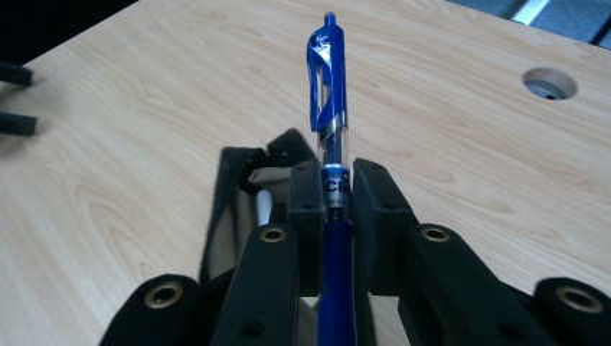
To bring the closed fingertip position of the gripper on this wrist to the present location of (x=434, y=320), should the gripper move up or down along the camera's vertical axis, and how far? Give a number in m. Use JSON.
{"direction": "down", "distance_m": 0.023}

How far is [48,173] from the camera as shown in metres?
0.316

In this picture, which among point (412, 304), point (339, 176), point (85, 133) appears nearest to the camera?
point (412, 304)

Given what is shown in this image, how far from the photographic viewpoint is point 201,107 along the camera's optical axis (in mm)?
348

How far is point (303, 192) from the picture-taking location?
8.5 cm

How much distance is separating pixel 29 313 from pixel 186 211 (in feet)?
0.448

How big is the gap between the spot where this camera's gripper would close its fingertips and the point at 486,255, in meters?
0.187

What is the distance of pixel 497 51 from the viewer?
35.7 centimetres

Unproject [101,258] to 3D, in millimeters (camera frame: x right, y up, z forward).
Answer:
(-171, -72, 261)

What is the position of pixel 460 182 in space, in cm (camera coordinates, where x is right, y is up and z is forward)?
(13.5, -0.9, 27.1)

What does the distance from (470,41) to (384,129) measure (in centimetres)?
17.5

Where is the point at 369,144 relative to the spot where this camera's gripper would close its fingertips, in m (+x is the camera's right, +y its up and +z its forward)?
(0.053, 0.033, 0.189)

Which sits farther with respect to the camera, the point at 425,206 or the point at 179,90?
the point at 179,90

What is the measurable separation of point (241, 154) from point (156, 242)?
4.53 inches

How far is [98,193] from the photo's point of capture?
0.975 ft

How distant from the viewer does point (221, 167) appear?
224 mm

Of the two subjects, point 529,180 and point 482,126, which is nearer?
point 529,180

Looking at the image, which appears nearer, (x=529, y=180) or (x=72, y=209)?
(x=529, y=180)

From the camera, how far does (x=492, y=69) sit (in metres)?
0.342

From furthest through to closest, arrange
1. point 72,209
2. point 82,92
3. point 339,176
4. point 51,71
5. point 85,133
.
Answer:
point 51,71, point 82,92, point 85,133, point 72,209, point 339,176

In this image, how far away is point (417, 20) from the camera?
40.1 centimetres

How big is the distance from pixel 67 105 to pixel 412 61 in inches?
16.19

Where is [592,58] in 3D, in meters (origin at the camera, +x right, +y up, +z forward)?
(0.312, 0.124, 0.338)

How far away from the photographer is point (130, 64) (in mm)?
403

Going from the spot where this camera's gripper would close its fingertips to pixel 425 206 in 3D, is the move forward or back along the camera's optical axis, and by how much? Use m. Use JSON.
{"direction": "forward", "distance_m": 0.149}

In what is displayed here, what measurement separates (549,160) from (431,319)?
288 millimetres

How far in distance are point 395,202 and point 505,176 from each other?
24.5 centimetres
